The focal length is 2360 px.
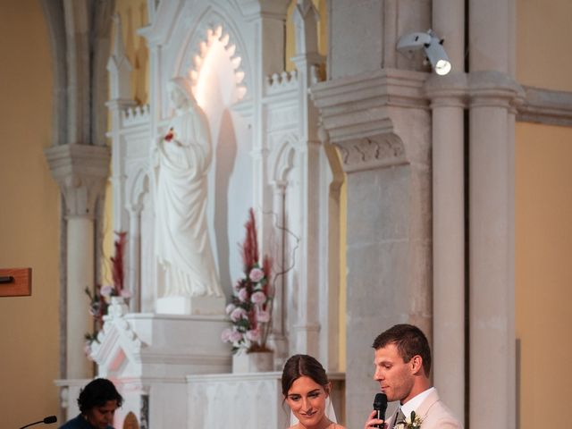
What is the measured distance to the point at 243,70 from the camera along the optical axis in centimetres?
1931

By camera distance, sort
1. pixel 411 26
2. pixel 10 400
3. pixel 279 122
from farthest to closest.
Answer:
1. pixel 10 400
2. pixel 279 122
3. pixel 411 26

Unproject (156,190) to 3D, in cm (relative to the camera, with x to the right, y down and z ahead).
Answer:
(-109, -20, 1994)

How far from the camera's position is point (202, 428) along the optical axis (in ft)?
59.5

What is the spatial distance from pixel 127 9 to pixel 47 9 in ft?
3.25

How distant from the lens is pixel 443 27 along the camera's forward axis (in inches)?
560

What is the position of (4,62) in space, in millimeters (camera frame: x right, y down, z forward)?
(-2701, -1459, 22576)

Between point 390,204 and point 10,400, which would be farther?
point 10,400

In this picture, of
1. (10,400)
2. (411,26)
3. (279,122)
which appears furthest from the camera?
(10,400)

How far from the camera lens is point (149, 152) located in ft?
69.8

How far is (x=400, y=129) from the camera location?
14.2 m

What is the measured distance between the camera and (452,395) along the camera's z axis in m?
14.0

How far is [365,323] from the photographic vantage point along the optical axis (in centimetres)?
1461

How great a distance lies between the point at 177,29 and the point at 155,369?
3.46 metres

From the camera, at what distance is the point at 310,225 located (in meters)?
17.8

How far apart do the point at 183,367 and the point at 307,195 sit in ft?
6.11

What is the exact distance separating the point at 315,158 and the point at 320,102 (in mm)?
2977

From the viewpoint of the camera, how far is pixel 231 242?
19.8 meters

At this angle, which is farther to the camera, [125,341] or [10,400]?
[10,400]

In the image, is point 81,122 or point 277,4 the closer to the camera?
point 277,4

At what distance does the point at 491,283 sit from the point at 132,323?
525cm

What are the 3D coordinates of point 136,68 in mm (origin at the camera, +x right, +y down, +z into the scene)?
(-1407, -1374, 22163)

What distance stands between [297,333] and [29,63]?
20.3 feet
